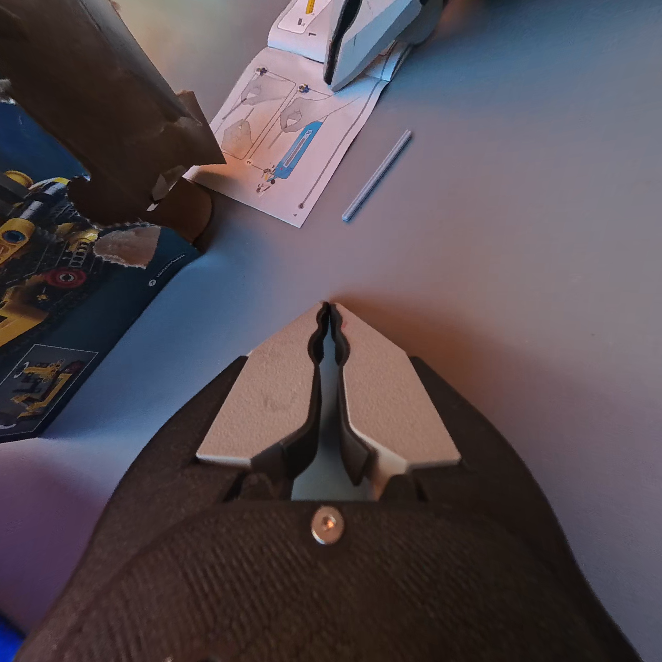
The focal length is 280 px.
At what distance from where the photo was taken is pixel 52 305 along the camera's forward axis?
12.3 centimetres

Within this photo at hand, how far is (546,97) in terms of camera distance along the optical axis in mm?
170

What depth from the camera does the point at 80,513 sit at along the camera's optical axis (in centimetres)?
14.4

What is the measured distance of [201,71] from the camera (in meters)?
0.211

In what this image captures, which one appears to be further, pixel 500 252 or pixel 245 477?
pixel 500 252

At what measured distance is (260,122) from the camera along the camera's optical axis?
0.632ft

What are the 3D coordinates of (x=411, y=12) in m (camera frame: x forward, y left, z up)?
(0.149, -0.043, 0.171)

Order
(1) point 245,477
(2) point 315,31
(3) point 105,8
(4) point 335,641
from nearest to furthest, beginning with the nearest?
(4) point 335,641, (1) point 245,477, (3) point 105,8, (2) point 315,31

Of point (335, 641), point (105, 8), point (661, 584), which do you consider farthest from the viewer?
point (661, 584)

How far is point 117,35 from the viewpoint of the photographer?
9.7 cm

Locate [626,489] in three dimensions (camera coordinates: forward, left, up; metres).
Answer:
(0.120, -0.127, -0.068)

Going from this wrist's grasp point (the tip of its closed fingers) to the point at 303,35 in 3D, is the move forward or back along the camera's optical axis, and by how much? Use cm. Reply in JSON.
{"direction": "forward", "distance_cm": 4.9}

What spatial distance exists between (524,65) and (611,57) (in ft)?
0.161

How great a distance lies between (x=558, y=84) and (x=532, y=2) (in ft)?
0.239

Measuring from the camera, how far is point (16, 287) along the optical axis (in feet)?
0.355

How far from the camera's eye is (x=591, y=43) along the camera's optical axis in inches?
6.88

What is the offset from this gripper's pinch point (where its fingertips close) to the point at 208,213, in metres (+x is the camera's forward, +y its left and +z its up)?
(0.025, 0.078, 0.060)

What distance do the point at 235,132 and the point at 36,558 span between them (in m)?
0.272

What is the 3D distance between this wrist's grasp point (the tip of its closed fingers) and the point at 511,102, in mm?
170

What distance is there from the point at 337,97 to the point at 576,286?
0.189 metres

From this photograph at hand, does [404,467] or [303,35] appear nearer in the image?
[404,467]

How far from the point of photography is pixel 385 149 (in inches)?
6.92

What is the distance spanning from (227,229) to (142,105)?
0.216ft

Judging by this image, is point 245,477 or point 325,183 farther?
point 325,183

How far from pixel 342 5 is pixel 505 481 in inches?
9.57

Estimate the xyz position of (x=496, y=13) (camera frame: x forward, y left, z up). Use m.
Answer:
(0.190, -0.113, 0.217)

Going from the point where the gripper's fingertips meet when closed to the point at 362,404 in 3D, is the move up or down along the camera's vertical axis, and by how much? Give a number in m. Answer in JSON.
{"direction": "down", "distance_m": 0.036}
